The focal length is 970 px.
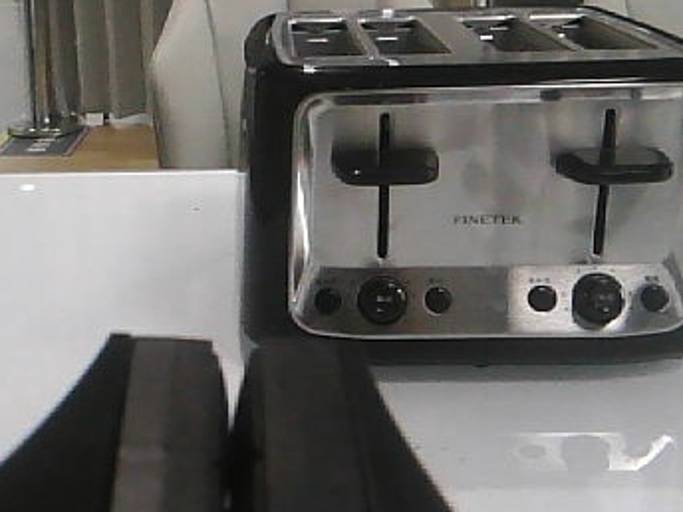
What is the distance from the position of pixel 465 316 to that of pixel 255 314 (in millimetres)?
116

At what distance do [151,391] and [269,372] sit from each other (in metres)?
0.013

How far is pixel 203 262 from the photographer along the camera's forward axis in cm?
71.8

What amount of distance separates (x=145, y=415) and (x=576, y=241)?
0.471 meters

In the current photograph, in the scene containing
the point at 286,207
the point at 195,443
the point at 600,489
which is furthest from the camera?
the point at 286,207

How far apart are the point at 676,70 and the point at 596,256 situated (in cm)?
10.6

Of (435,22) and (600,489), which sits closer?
(600,489)

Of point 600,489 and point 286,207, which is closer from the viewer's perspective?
point 600,489

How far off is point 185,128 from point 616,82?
3.279 ft

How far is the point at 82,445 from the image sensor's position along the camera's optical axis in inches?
3.58

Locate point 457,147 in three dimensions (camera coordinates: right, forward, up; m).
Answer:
(0.061, 0.520, 0.057)

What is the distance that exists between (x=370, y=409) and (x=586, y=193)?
17.89 inches

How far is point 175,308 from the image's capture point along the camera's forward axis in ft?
2.112

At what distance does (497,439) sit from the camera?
1.660ft

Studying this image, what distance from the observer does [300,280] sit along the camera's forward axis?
21.10 inches

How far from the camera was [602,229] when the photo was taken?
54.3cm

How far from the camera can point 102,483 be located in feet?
0.278

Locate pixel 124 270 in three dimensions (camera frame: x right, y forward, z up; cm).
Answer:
(-15.9, 70.4, -1.1)

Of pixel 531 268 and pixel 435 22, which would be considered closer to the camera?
pixel 531 268

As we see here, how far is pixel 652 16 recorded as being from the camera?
1.404 meters

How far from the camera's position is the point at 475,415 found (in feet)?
1.732

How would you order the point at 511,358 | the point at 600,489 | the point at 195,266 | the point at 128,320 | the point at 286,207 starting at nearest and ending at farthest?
the point at 600,489 → the point at 286,207 → the point at 511,358 → the point at 128,320 → the point at 195,266

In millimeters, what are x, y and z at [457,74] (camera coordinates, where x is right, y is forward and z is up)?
(60, 509, 94)
